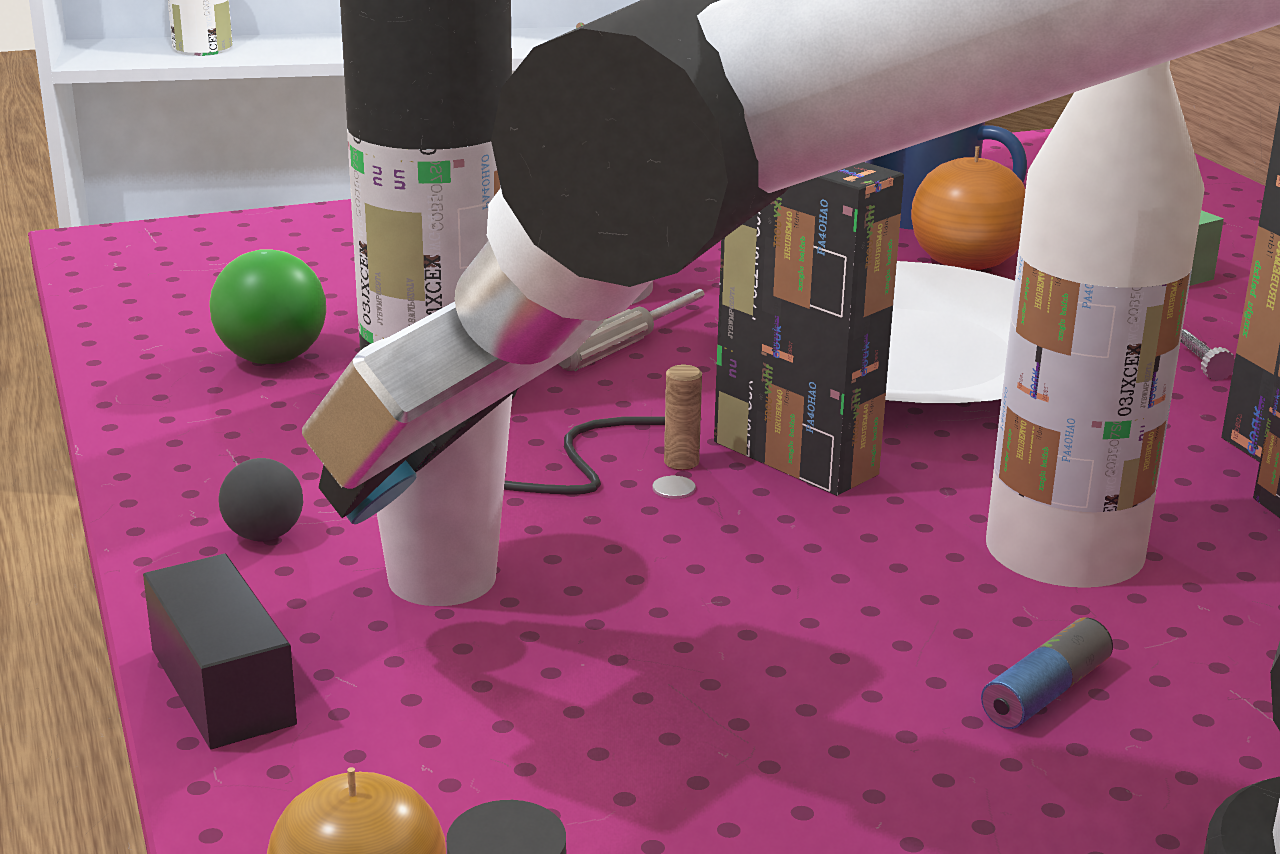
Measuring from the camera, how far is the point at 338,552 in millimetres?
855

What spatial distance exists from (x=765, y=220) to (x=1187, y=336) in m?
0.330

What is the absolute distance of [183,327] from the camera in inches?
43.30

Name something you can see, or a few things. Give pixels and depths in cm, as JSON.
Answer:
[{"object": "box", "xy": [220, 650], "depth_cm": 70.6}, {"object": "screwdriver", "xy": [623, 332], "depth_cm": 106.9}]

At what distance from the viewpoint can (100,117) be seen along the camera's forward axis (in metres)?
2.619

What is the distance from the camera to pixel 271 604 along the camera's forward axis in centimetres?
81.2

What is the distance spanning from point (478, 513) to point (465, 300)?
0.188m

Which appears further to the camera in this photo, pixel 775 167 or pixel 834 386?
pixel 834 386

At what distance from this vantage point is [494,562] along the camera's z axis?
824mm

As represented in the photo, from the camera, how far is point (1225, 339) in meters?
1.108

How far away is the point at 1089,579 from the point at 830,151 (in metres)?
0.377

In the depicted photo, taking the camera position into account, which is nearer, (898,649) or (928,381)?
(898,649)

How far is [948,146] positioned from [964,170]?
83 mm

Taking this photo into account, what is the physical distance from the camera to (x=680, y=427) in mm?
925

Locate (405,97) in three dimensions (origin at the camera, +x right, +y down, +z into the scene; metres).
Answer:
(-0.119, -0.167, 0.906)

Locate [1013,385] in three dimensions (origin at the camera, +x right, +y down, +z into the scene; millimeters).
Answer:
(171, -19, 822)

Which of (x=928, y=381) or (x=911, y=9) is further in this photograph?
(x=928, y=381)

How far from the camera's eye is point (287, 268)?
1.022 m
